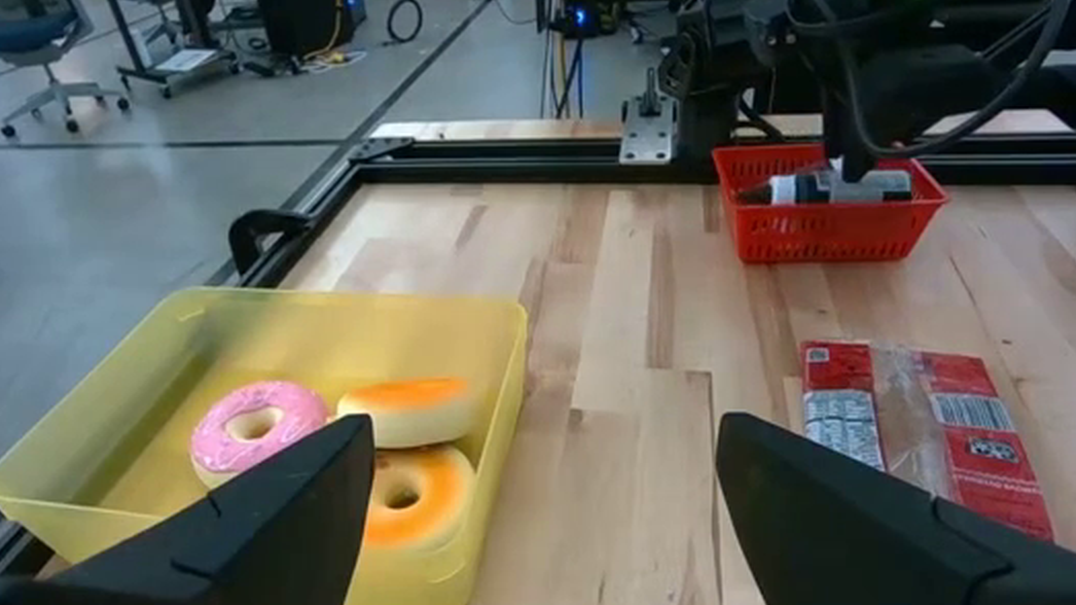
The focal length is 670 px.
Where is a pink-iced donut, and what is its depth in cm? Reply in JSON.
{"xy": [270, 414], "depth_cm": 41.1}
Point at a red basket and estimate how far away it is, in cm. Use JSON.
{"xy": [782, 233], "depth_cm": 50.8}
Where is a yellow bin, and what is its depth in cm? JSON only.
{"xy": [93, 478], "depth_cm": 39.3}
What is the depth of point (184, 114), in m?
3.998
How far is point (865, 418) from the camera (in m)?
0.374
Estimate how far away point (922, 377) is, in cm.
39.5
